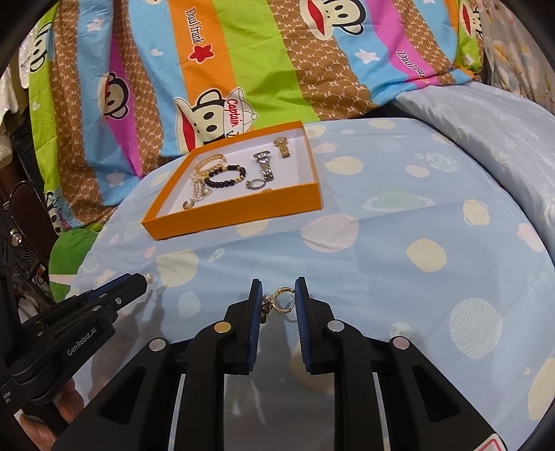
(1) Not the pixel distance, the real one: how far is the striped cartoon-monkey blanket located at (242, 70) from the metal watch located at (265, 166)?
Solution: approximately 35.7 cm
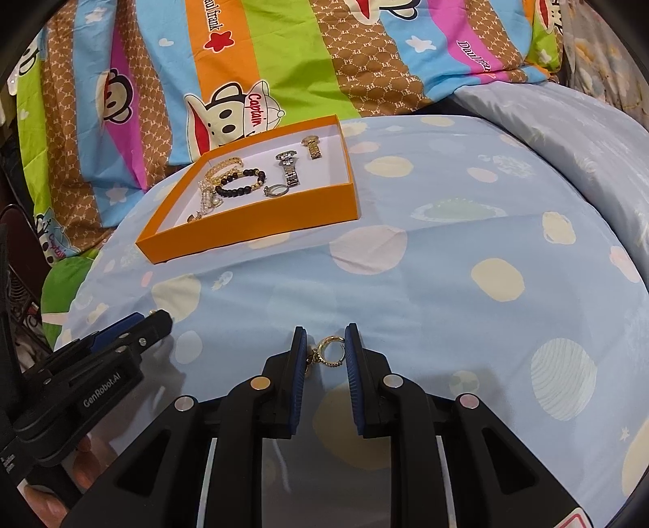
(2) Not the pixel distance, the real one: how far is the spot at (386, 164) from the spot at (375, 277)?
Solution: approximately 14.2 cm
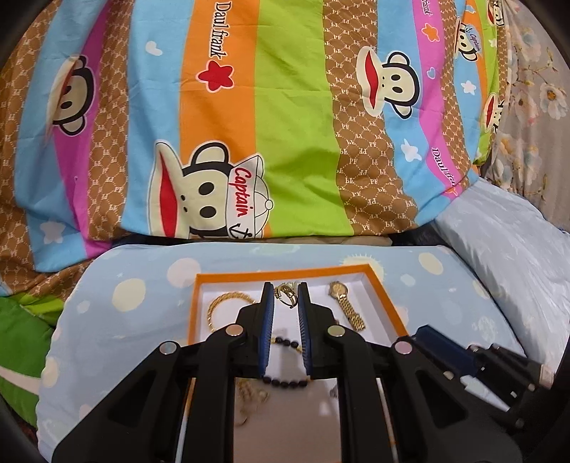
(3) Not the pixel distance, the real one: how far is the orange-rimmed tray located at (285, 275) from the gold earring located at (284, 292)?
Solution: approximately 2.2 cm
